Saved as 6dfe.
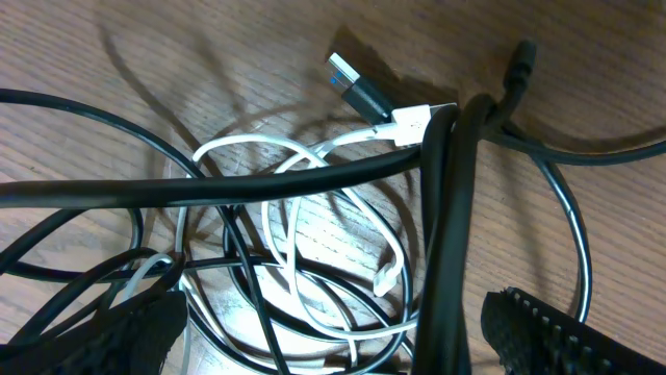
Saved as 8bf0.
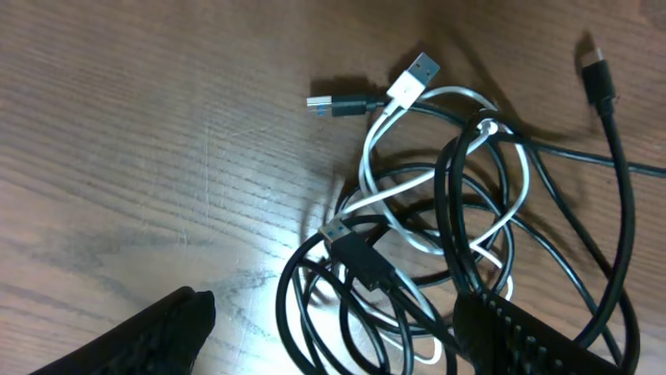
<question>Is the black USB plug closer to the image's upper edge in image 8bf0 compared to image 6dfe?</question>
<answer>No</answer>
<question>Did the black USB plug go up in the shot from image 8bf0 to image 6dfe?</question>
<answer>Yes</answer>
